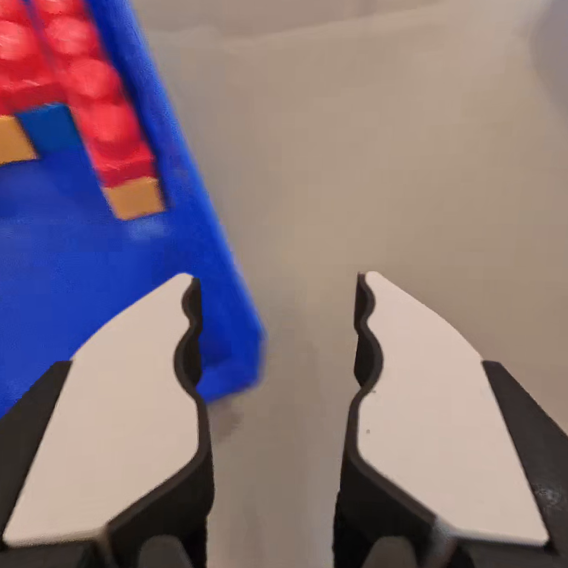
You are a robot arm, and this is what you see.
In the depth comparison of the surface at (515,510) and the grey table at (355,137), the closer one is the surface at (515,510).
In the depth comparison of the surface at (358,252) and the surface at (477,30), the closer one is the surface at (358,252).
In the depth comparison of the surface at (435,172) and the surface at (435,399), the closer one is the surface at (435,399).
